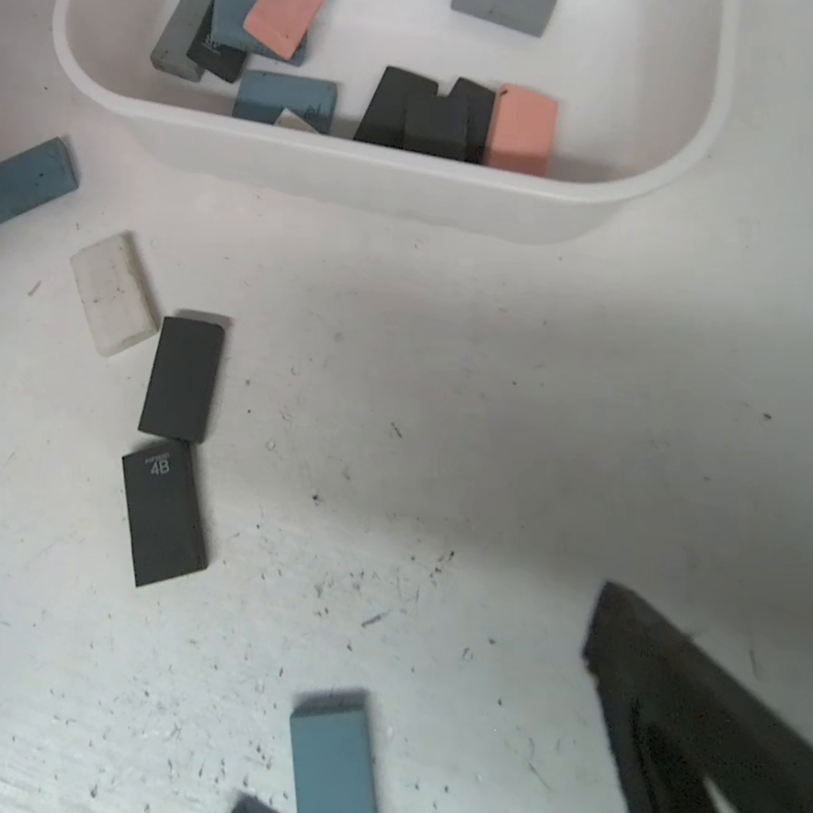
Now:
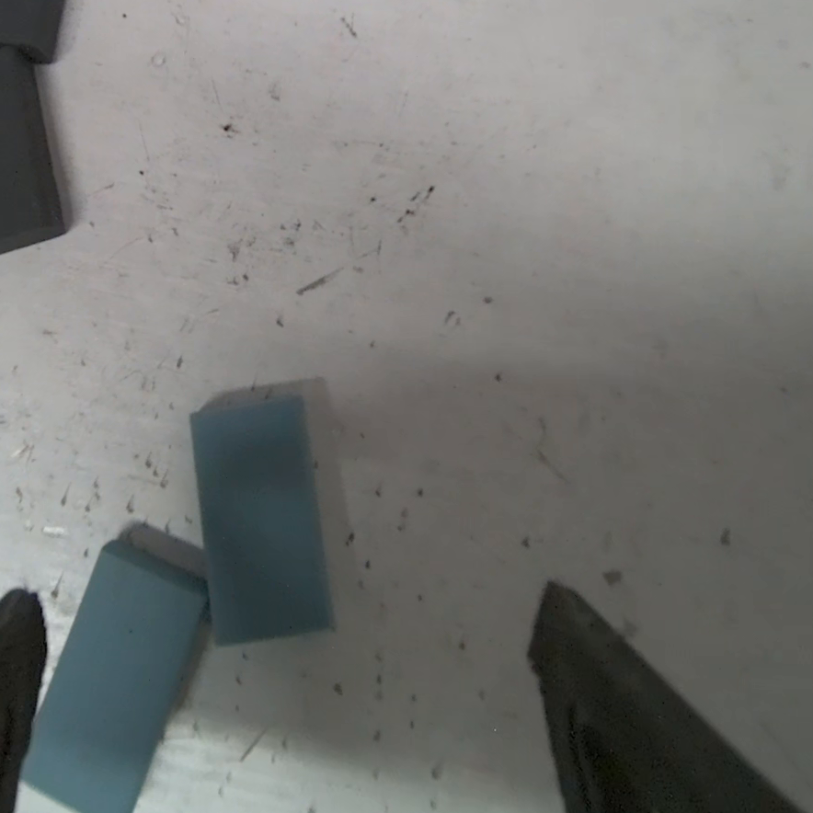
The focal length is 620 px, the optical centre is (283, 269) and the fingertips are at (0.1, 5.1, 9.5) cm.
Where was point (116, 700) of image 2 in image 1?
out of view
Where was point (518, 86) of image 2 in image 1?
[510, 481]
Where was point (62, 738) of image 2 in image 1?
out of view
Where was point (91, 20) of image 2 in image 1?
[227, 413]
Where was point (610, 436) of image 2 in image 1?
[579, 755]
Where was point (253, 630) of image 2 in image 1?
out of view
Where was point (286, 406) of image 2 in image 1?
[355, 711]
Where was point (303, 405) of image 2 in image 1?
[366, 712]
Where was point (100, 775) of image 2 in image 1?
out of view
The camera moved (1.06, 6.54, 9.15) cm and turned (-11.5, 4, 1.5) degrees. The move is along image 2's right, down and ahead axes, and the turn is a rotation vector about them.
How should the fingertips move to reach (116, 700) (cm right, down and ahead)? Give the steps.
Same point in image 1: out of view, so can't triangulate
Depth ≈ 12.7 cm
Right of the camera ≈ -3.4 cm
Down from the camera ≈ 8.3 cm
From the fingertips = (right, down, depth) - fingertips = (-3.4, 8.3, 12.7) - (0.1, 5.1, 9.5) = (-3.5, 3.2, 3.2) cm
Between the fingers? no
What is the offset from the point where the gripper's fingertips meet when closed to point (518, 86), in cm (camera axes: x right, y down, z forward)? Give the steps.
Same point in image 1: (510, 481)
Lens distortion: small, but non-square pixels can throw off triangulation
Depth ≈ 15.2 cm
Right of the camera ≈ 5.8 cm
Down from the camera ≈ -4.2 cm
From the fingertips = (right, down, depth) - fingertips = (5.8, -4.2, 15.2) - (0.1, 5.1, 9.5) = (5.7, -9.3, 5.7) cm
Between the fingers? no
